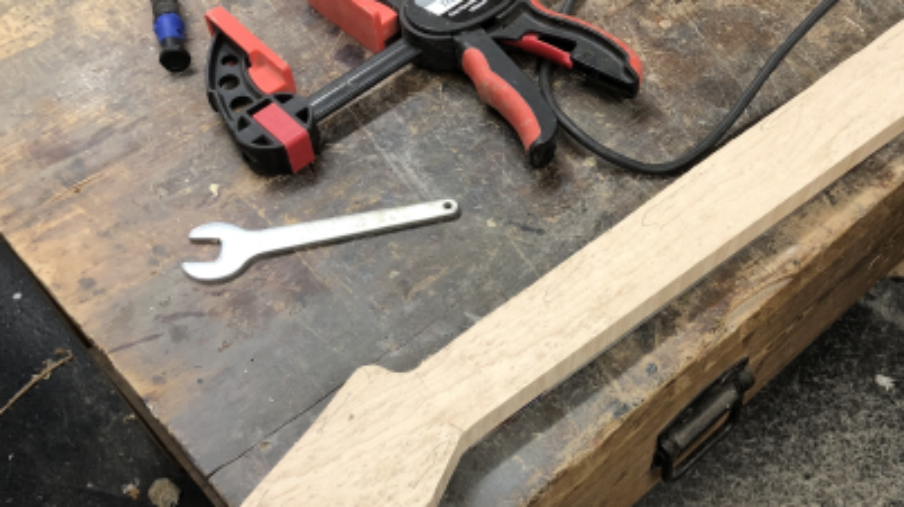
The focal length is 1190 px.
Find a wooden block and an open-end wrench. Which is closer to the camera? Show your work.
Wooden block: at (528, 355), depth: about 67.5 cm
Open-end wrench: at (306, 236), depth: about 74.4 cm
Compare the depths: 67.5 < 74.4
Closer to the camera: wooden block
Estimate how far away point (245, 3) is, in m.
0.84
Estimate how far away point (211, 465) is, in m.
0.68
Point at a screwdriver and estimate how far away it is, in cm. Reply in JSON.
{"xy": [164, 7], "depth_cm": 80.8}
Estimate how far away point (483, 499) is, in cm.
67.7
